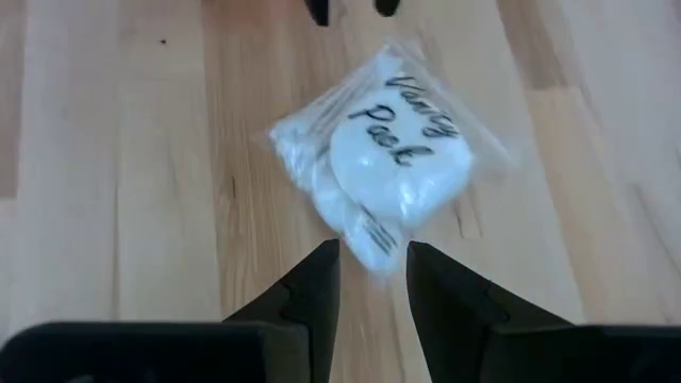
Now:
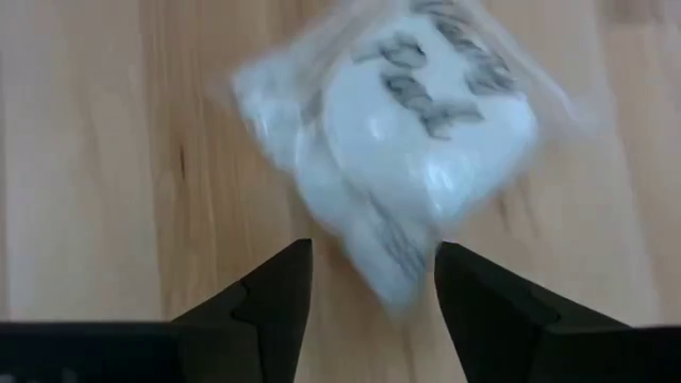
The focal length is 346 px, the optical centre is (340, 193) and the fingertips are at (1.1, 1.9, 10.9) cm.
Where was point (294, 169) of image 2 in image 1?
[311, 189]
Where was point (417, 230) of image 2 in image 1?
[392, 226]
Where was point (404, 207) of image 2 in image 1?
[384, 212]
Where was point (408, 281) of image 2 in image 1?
[386, 257]
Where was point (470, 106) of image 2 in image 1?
[425, 144]
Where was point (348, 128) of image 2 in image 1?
[346, 161]
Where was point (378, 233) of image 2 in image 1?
[367, 227]
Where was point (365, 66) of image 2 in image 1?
[355, 120]
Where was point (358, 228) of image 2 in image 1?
[354, 225]
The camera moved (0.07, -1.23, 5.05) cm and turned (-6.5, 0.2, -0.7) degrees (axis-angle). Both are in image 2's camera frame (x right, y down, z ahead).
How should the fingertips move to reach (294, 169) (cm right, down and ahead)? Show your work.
In image 1: (311, 189)
Lens distortion: small
With the camera's turn undone = (311, 189) rotated by (6.5, -0.2, 0.7) degrees = (310, 149)
Disparity in y = 149 − 169 = -20 px
Pixels from centre = 149 − 193 = -44 px
Depth = (focal length × move down − pixels from centre × move ahead) ÷ disparity = (346 × (-1.23) − (-44) × 5.05) ÷ (-20) = (-425.58 − (-222.2)) ÷ (-20) = -203.38 ÷ (-20) = 10.2 cm
Right of the camera = (x − centre x) × depth ÷ focal length = (294 − 340) × 10.2 ÷ 346 = -1.4 cm
Down from the camera = (y − centre y) × depth ÷ focal length = (169 − 193) × 10.2 ÷ 346 = -0.7 cm
Offset = (right, down, depth) − fingertips = (-1.4, -0.7, 10.2) − (1.1, 1.9, 10.9) = (-2.5, -2.6, -0.7) cm
Between the fingers? no
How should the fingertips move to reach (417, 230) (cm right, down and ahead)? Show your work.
In image 1: (392, 226)
Lens distortion: small
With the camera's turn undone = (392, 226) rotated by (6.5, -0.2, 0.7) degrees = (390, 187)
Disparity in y = 187 − 230 = -43 px
Pixels from centre = 187 − 193 = -6 px
Depth = (focal length × move down − pixels from centre × move ahead) ÷ disparity = (346 × (-1.23) − (-6) × 5.05) ÷ (-43) = (-425.58 − (-30.3)) ÷ (-43) = -395.28 ÷ (-43) = 9.2 cm
Right of the camera = (x − centre x) × depth ÷ focal length = (417 − 340) × 9.2 ÷ 346 = 2.0 cm
Down from the camera = (y − centre y) × depth ÷ focal length = (230 − 193) × 9.2 ÷ 346 = 1.0 cm
Offset = (right, down, depth) − fingertips = (2.0, 1.0, 9.2) − (1.1, 1.9, 10.9) = (0.9, -0.9, -1.7) cm
Between the fingers? maybe
